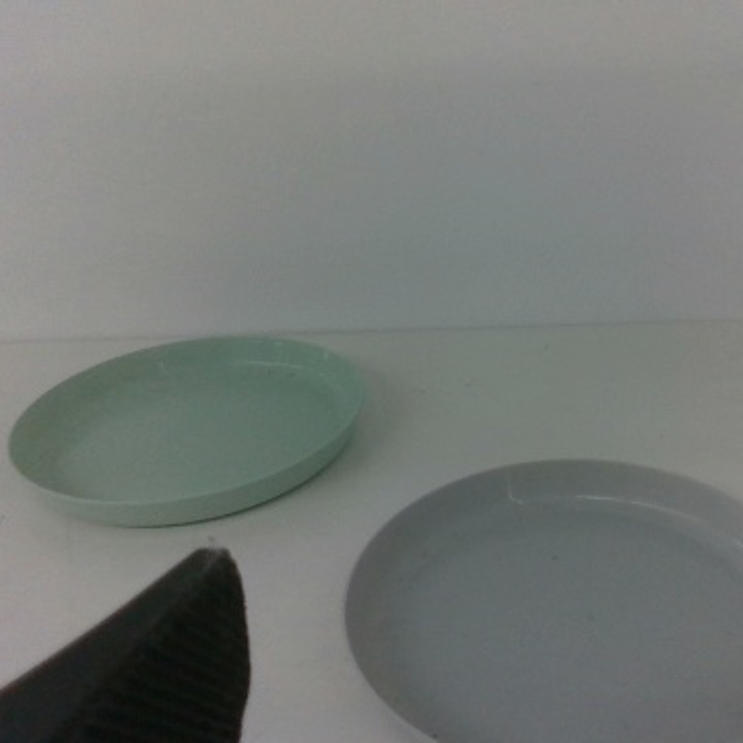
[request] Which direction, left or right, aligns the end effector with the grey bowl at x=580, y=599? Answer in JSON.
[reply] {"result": "right"}
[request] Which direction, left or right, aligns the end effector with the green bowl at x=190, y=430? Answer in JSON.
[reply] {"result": "left"}
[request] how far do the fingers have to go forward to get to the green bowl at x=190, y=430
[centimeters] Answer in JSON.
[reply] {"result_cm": 39.1}
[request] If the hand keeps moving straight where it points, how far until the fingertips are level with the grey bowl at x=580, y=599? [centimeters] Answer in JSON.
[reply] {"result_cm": 23.4}
